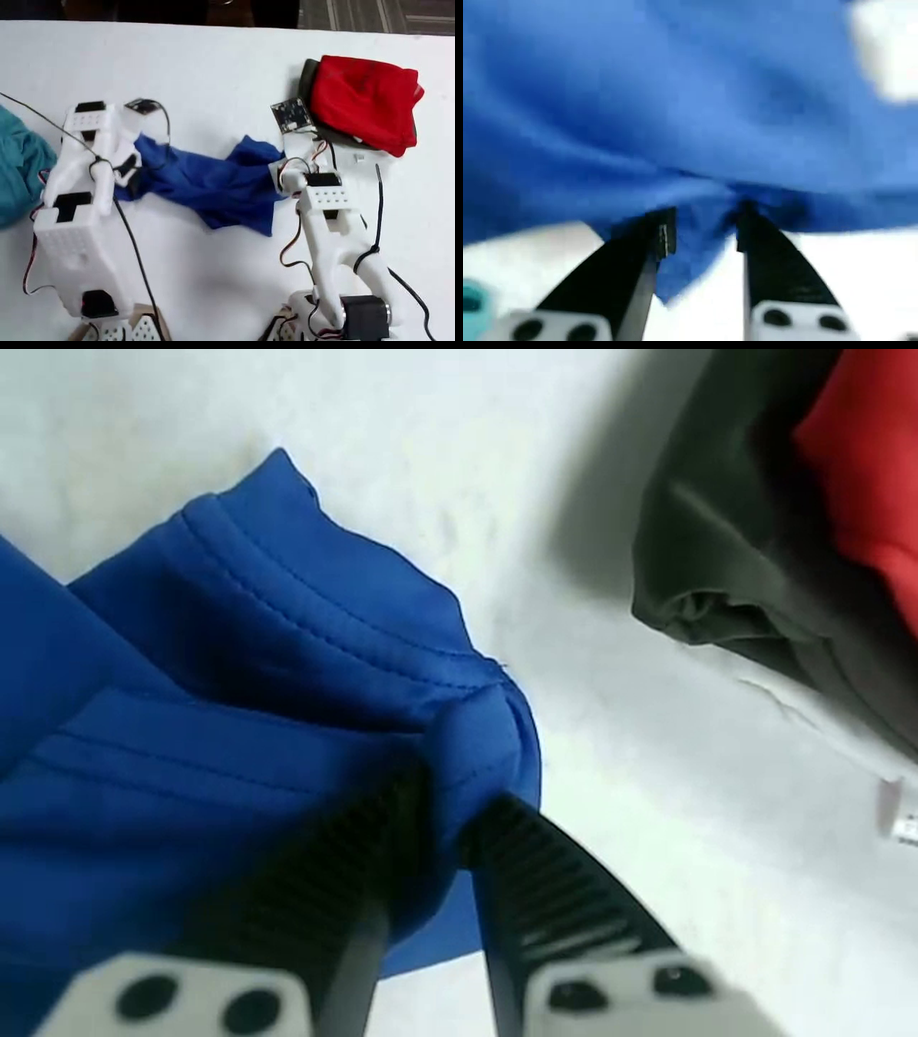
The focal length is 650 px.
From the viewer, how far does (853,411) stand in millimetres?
125

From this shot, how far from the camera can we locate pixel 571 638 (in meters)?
0.176

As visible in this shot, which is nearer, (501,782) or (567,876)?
(567,876)

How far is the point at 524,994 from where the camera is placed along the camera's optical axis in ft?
0.255

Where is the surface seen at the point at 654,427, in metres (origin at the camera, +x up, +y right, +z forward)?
(0.073, 0.058, 0.185)

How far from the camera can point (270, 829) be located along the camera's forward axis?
130 millimetres

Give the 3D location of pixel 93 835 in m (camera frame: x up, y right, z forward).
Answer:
(-0.029, -0.068, 0.124)

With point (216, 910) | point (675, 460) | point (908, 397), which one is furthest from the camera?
point (675, 460)

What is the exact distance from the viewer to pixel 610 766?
0.174 meters

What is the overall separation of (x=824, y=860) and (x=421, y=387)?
170 mm

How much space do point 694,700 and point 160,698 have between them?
13.4cm

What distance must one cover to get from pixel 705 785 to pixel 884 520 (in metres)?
0.082

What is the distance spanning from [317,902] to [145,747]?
5.8cm

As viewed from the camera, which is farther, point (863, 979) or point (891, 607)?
point (863, 979)

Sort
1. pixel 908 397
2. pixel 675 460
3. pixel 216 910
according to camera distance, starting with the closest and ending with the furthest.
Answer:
pixel 216 910 → pixel 908 397 → pixel 675 460

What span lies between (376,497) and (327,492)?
0.042ft

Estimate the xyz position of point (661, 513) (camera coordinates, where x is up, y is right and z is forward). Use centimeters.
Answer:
(3.8, 4.7, 14.5)

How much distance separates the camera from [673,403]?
0.187 m

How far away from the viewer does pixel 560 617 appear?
17.7 centimetres

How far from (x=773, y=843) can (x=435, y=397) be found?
0.152 m

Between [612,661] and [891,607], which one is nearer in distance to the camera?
[891,607]

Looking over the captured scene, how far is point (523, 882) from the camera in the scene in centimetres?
10.0

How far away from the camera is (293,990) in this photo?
75mm
